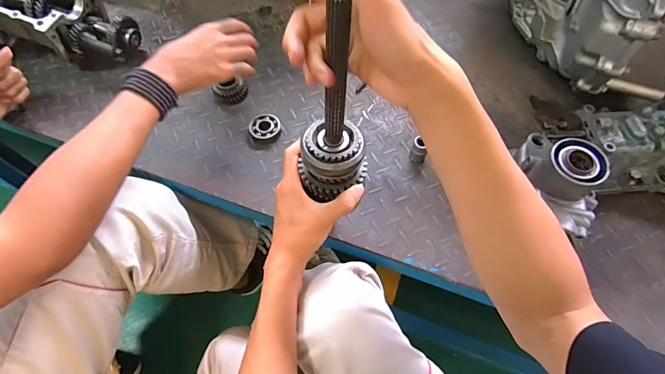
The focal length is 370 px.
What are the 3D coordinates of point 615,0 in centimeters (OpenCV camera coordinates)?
(36.5, -24.1, 47.7)

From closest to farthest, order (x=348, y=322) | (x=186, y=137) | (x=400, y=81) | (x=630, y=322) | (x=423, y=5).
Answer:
(x=400, y=81), (x=348, y=322), (x=630, y=322), (x=186, y=137), (x=423, y=5)

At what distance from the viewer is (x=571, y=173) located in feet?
1.374

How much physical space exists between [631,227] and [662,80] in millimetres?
233

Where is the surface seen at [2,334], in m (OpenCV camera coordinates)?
(-0.378, 0.168, 0.424)

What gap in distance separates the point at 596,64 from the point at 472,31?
268 mm

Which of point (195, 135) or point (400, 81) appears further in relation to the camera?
point (195, 135)

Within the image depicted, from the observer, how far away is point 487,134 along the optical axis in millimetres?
298

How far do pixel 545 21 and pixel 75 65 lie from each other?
0.864m

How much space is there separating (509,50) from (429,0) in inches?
7.73

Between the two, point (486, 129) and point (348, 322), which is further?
point (348, 322)

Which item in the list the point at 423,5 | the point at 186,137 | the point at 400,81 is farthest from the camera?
the point at 423,5

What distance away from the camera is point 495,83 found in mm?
680

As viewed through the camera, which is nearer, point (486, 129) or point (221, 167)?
point (486, 129)

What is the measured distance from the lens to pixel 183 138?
0.611 meters

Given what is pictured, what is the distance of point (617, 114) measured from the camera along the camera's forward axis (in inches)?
21.13

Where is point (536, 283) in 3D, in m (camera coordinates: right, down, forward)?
(0.169, 0.080, 0.307)

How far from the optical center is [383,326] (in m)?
0.415

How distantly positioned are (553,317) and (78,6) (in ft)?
2.723

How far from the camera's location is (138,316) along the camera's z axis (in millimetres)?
1148

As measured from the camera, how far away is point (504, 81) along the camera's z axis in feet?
2.262

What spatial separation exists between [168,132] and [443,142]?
1.583ft

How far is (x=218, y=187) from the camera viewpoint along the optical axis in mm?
564
